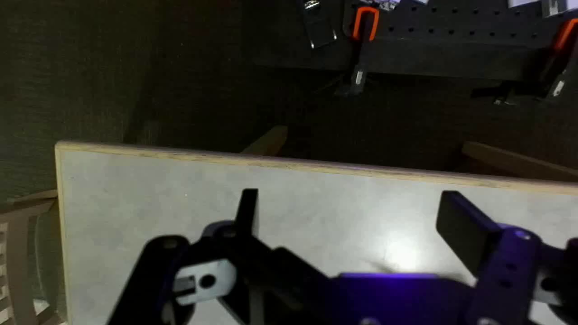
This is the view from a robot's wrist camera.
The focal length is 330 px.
The depth at the surface at (x=295, y=75) is 123 centimetres.
The distance from the camera to the surface at (x=542, y=156) is 119 centimetres.
Between the surface at (x=502, y=241) and the surface at (x=517, y=280), the one that lies farther from the camera is the surface at (x=502, y=241).
The surface at (x=313, y=163) sits 47 centimetres from the camera.
The distance of the surface at (x=295, y=75) from the surface at (x=502, y=241) is about 118 centimetres.
Depth comparison of the surface at (x=183, y=291) and the surface at (x=418, y=151): the farther is the surface at (x=418, y=151).
The vector from the surface at (x=183, y=291) to the surface at (x=418, y=151) has a length of 124 centimetres.
The vector from the surface at (x=542, y=156) to the surface at (x=313, y=163) has a length of 113 centimetres.
